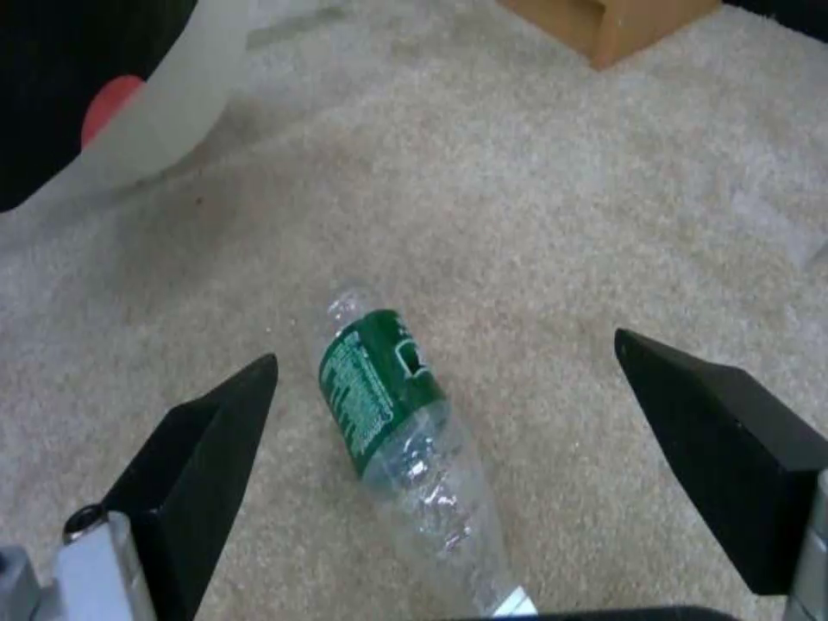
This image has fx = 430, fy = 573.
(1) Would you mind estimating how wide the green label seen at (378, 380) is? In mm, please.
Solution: ~54 mm
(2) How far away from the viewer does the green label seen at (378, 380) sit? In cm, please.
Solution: ~22.2 cm
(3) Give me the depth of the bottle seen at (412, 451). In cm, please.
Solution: ~21.2 cm
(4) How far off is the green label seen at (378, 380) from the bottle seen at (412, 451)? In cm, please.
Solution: ~3.3 cm
